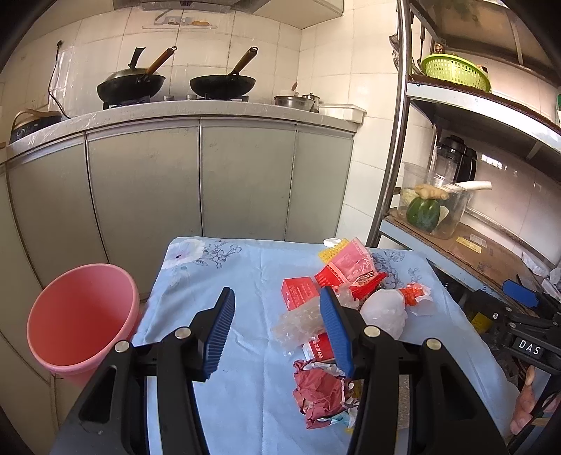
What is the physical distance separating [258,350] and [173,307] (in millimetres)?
126

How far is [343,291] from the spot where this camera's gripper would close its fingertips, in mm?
108

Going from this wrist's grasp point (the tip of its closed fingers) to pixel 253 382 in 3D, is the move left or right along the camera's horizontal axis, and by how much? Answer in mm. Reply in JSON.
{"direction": "left", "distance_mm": 27}

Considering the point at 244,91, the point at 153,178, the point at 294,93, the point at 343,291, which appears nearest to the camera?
the point at 343,291

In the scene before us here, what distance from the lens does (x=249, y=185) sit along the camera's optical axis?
822mm

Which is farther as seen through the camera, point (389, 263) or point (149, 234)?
point (149, 234)

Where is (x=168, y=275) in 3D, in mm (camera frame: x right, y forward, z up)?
(-173, 303, -59)

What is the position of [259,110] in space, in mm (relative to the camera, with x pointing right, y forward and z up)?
(-70, 681, 461)

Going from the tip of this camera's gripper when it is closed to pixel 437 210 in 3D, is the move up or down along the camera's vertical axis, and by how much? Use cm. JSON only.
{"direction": "up", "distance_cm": 10.6}

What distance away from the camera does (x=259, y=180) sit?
0.837 m

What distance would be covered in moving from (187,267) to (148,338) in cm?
13.9

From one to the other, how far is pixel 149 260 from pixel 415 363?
85.8cm

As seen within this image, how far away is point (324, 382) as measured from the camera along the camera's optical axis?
0.505ft

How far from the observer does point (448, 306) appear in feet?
0.935

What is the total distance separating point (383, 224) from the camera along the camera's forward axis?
0.556 m

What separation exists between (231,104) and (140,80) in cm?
40.1

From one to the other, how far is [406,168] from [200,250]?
0.527m

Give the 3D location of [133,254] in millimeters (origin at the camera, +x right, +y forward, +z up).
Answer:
(-541, 671, -62)

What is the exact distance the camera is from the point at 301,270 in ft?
1.198

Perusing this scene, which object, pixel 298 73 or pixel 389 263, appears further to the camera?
pixel 298 73

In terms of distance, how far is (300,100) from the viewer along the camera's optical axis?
0.842 metres

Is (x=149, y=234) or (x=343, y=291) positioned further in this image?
(x=149, y=234)

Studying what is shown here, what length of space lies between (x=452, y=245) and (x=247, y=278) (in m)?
0.506

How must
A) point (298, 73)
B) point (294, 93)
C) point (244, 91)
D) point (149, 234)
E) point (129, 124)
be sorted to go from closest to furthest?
point (129, 124) → point (149, 234) → point (244, 91) → point (294, 93) → point (298, 73)

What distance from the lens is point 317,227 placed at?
3.790ft

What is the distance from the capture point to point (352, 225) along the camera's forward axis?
1168 millimetres

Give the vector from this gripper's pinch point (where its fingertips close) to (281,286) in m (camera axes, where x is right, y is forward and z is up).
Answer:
(0.003, 0.181, -0.036)
